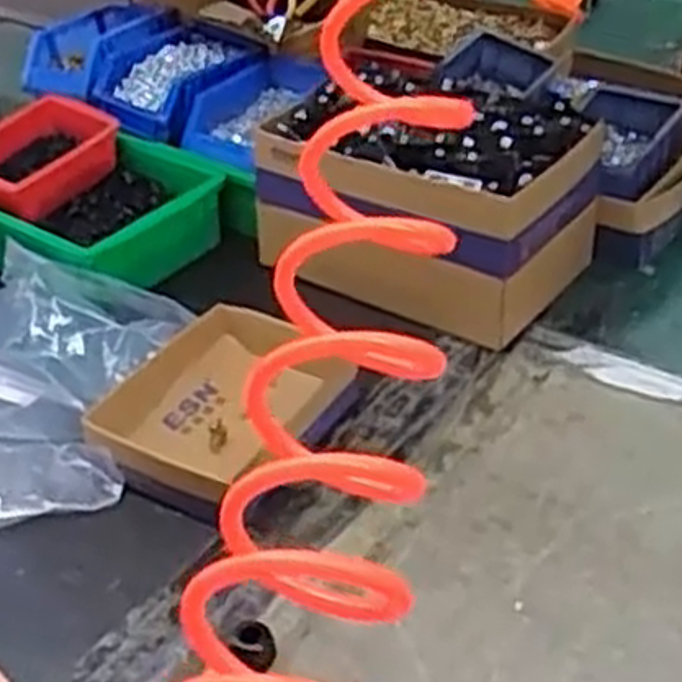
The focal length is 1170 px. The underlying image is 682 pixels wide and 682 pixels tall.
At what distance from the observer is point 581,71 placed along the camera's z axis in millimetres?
1272

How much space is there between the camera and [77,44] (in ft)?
4.025

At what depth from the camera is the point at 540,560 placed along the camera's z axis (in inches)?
30.63

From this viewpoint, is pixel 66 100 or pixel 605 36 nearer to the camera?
pixel 66 100

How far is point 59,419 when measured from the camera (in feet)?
2.866

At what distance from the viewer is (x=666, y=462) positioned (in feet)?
2.776

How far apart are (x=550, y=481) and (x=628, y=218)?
0.288 metres

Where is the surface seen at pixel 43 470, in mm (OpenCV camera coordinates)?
(-217, 93, 864)

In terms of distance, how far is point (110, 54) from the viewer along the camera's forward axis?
1170 millimetres

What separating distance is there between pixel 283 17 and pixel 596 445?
647 mm

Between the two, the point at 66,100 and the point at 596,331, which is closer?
the point at 596,331

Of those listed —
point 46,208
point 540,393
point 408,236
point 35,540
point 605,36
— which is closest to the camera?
point 408,236

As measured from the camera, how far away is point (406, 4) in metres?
1.383

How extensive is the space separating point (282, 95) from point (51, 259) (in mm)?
302

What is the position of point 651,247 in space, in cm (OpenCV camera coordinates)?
(27.4, -8.3, 103.7)

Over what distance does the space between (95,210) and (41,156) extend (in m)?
0.078

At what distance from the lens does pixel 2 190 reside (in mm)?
1047

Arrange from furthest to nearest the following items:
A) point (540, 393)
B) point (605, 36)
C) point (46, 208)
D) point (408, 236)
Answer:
point (605, 36), point (46, 208), point (540, 393), point (408, 236)

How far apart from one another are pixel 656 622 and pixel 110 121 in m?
0.670

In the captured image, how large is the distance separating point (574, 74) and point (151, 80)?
470 mm

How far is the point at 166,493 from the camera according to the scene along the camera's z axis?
82.5 cm

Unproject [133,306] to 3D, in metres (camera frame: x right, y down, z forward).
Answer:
(-0.173, -0.029, 0.974)
